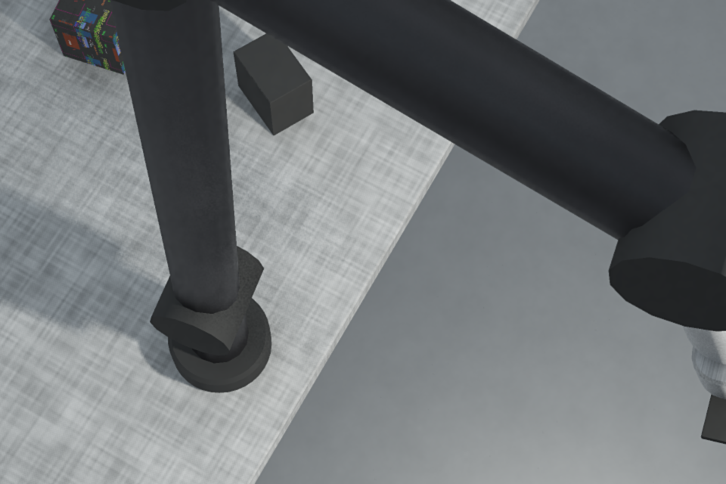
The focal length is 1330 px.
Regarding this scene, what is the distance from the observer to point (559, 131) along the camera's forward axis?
0.619 metres

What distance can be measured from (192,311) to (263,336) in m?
0.160

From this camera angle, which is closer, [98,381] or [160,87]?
[160,87]

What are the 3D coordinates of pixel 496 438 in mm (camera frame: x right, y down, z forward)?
(201, 295, 1996)

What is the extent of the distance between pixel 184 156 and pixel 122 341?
1.696 feet

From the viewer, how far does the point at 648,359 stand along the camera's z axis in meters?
2.045

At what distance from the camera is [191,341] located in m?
1.180

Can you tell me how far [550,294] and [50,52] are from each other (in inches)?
37.33

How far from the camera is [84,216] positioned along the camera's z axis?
53.87 inches

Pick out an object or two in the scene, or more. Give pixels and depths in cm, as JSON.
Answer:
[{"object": "box", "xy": [274, 82], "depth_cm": 134.6}]

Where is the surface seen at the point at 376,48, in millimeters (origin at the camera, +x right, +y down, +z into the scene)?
(6, -89, 614)

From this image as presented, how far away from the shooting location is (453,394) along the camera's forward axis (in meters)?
2.020

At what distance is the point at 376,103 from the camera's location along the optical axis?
142.2 cm

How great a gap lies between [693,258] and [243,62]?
2.685ft

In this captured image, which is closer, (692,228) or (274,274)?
(692,228)

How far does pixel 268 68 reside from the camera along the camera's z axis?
1.353 m

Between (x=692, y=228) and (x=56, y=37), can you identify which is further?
(x=56, y=37)

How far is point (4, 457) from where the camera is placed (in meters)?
1.273
